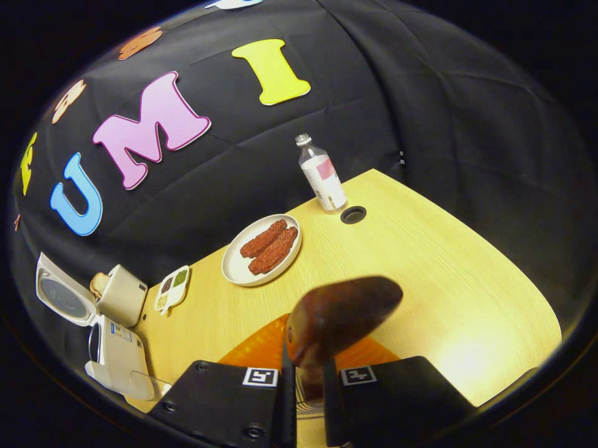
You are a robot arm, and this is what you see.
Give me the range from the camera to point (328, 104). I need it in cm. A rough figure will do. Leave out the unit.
52
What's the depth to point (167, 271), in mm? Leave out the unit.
618
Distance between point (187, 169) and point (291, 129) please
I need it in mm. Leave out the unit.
331
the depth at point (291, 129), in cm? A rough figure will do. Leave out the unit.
53
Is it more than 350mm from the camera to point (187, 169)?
yes
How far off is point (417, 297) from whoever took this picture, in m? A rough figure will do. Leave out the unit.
0.20
